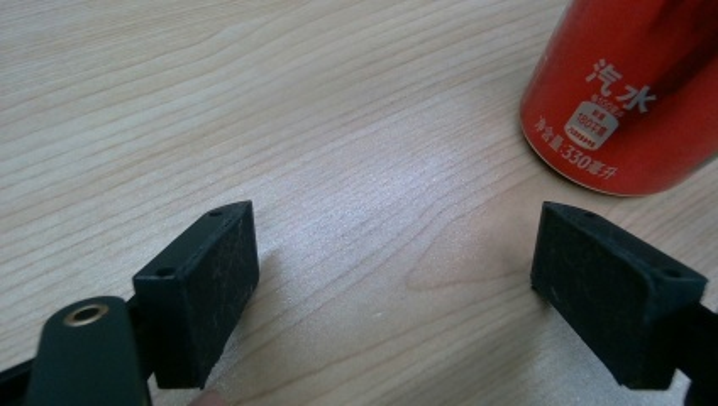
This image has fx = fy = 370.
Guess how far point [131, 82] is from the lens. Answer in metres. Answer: 0.140
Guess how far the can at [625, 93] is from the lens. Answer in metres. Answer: 0.087
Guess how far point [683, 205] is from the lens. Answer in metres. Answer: 0.114
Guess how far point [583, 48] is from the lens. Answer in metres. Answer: 0.091
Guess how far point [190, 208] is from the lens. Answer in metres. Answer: 0.114
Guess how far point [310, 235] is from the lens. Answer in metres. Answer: 0.109
